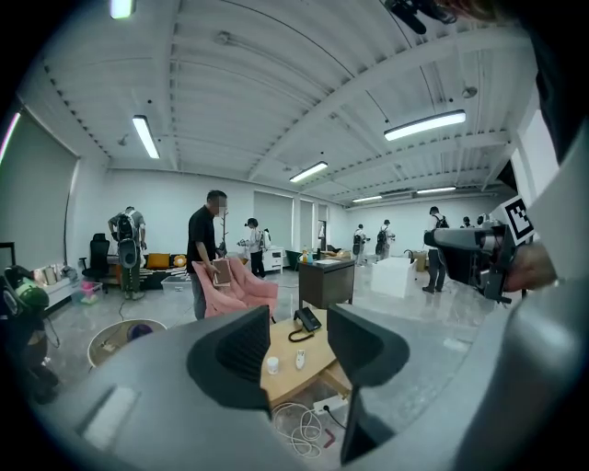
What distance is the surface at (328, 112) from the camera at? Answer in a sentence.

It's about 136 centimetres away.

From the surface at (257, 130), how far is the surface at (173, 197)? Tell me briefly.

Somewhere around 248 centimetres.

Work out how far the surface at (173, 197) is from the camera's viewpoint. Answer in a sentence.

The depth is 258 centimetres.

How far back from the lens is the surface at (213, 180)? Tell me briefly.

About 318 centimetres.

